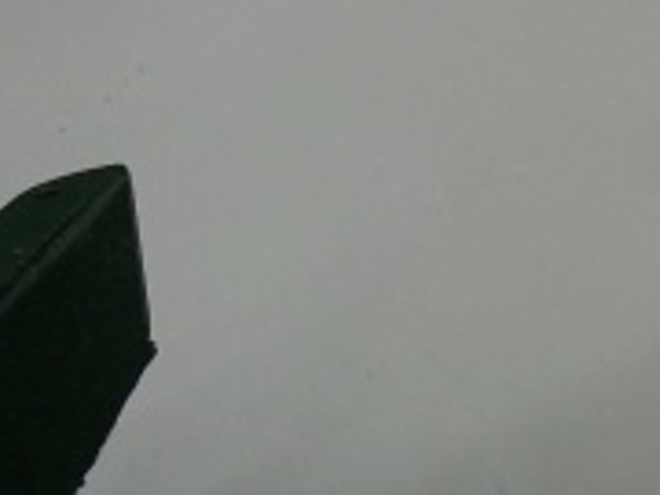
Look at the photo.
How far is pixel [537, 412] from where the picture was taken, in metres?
0.174 metres
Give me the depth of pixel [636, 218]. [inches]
8.3 inches
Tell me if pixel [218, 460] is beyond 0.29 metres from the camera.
no
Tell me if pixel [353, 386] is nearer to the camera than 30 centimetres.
yes
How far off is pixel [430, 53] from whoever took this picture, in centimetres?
27.0 centimetres
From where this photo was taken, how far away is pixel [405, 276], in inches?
8.0 inches
